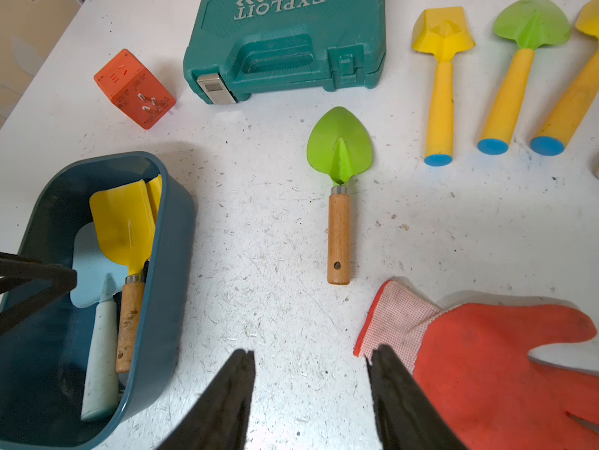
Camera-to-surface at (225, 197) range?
Approximately 30.4 cm.
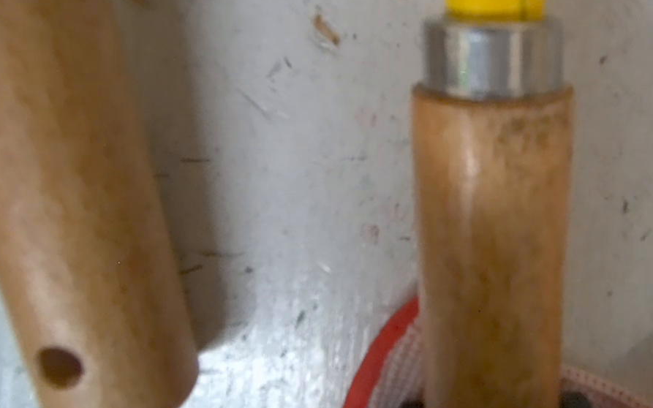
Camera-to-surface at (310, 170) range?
Approximately 9.8 cm.
